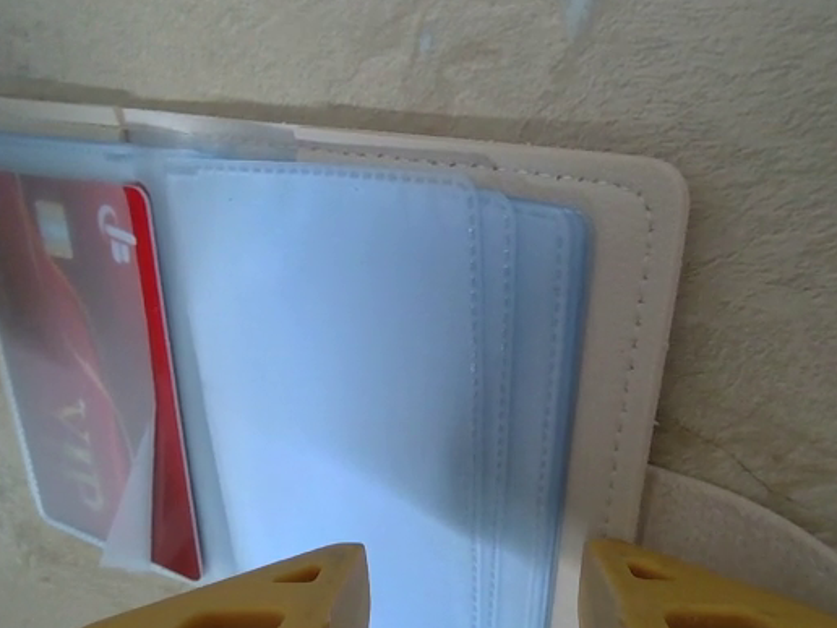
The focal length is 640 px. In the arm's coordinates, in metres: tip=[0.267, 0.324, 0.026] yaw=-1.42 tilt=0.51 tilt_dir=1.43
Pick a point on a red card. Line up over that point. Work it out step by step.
Red card: pixel (65, 245)
Where the gripper would land: (503, 536)
Error right in the picture ~ -0.093 m
Error up in the picture ~ 0.040 m
Picture right, in the arm's axes = (cos(yaw), sin(yaw)) = (cos(-1.42), sin(-1.42)) = (0.150, -0.989)
Picture up, in the arm's axes = (-sin(yaw), cos(yaw)) = (0.989, 0.150)
Move = error right * picture right + error up * picture up = -0.093 * (0.150, -0.989) + 0.040 * (0.989, 0.150) = (0.026, 0.098) m
New position = tip + move = (0.267, 0.324) + (0.026, 0.098) = (0.293, 0.422) m
Distance to move = sqrt(0.026**2 + 0.098**2) = 0.101 m
Lined up before moving (within 0.02 m)? 0.101 >= 0.02, so no
